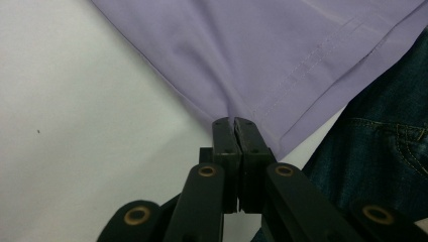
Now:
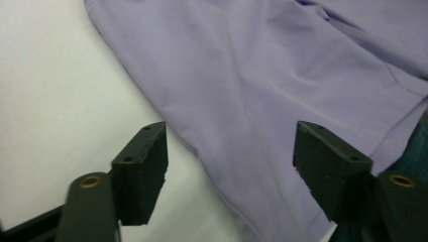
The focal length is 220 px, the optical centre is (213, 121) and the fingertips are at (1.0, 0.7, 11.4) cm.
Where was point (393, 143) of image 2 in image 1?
[395, 43]
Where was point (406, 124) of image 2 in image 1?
[415, 19]
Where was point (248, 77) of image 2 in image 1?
out of view
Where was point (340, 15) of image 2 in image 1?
out of view
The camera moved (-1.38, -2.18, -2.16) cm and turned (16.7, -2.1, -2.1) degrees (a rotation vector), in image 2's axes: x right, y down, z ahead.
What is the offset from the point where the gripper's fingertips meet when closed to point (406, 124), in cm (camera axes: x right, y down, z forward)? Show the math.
In image 1: (415, 19)
Lens distortion: small
Without the rotation = (415, 19) rotated by (-16.7, 2.1, 2.1) degrees = (415, 94)
Disparity in y = 94 - 124 = -30 px
Pixels from centre = 94 - 121 = -27 px
Depth = (focal length * move down - pixels from centre * move ahead) / disparity = (220 * (-2.18) - (-27) * (-2.16)) / (-30) = (-479.6 - 58.32) / (-30) = -537.92 / (-30) = 17.9 cm
Right of the camera ≈ 15.9 cm
Down from the camera ≈ 0.3 cm
From the fingertips = (right, down, depth) - fingertips = (15.9, 0.3, 17.9) - (1.0, 0.7, 11.4) = (14.9, -0.4, 6.5) cm
Between the fingers? no
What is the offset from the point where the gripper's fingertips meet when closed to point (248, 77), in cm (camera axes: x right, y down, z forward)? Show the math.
In image 1: out of view, so can't triangulate
Estimated depth ≈ 19.7 cm
Right of the camera = (x - centre x) * depth / focal length = (248 - 213) * 19.7 / 220 = 3.1 cm
Down from the camera = (y - centre y) * depth / focal length = (77 - 121) * 19.7 / 220 = -3.9 cm
From the fingertips = (right, down, depth) - fingertips = (3.1, -3.9, 19.7) - (1.0, 0.7, 11.4) = (2.1, -4.6, 8.3) cm
Between the fingers? no
